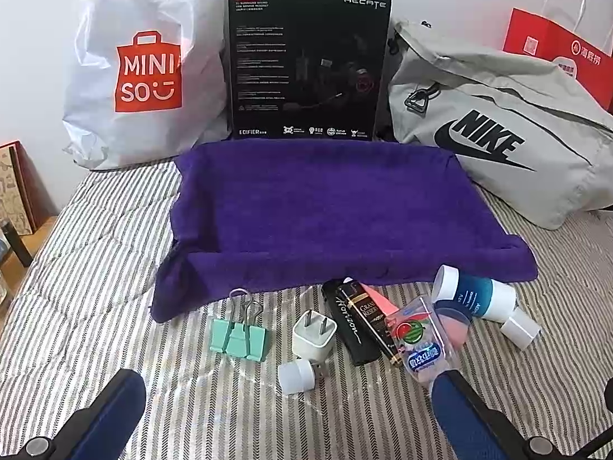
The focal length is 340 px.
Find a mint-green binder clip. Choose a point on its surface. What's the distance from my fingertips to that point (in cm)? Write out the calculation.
Where the fingertips would meet: pixel (289, 363), depth ~ 13.1 cm
Mint-green binder clip: pixel (234, 338), depth ~ 25.5 cm
Forward = object depth - fingertip depth = 25.5 - 13.1 = 12.4 cm
Right of the fingertips ~ -4.2 cm
Down from the fingertips ~ 1.4 cm
Distance = sqrt(forward**2 + right**2 + down**2) = sqrt(12.4**2 + (-4.2)**2 + 1.4**2) = 13.2 cm
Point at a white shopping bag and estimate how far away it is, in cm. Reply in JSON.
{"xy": [147, 89], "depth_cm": 34.1}
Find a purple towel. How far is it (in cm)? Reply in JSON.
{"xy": [265, 215], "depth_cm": 36.0}
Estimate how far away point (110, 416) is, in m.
0.081
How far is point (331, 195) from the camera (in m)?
0.386
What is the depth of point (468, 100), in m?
0.373
